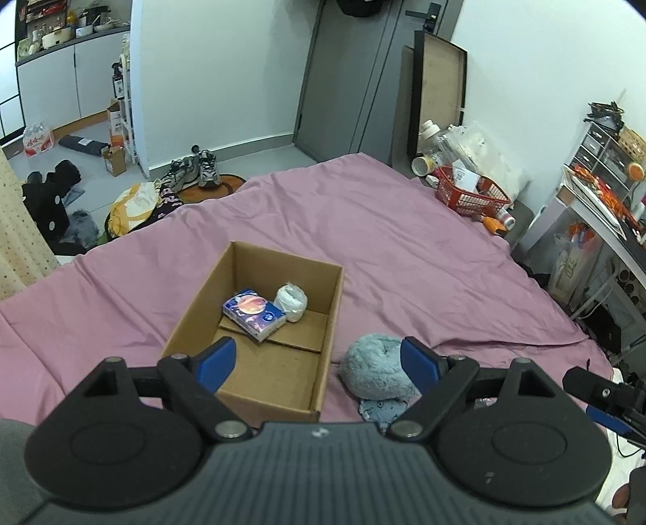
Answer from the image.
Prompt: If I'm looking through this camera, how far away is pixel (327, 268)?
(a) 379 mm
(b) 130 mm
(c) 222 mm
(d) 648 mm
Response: (a) 379 mm

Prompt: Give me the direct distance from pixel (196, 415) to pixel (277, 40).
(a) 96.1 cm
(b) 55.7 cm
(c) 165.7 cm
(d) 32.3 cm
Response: (c) 165.7 cm

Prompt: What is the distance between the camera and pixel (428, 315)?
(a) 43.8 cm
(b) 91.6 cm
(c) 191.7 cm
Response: (a) 43.8 cm

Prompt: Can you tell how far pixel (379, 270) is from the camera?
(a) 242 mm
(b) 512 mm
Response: (b) 512 mm

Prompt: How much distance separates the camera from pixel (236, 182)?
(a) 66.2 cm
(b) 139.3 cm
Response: (b) 139.3 cm

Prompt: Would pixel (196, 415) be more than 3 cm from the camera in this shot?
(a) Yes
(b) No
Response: (a) Yes

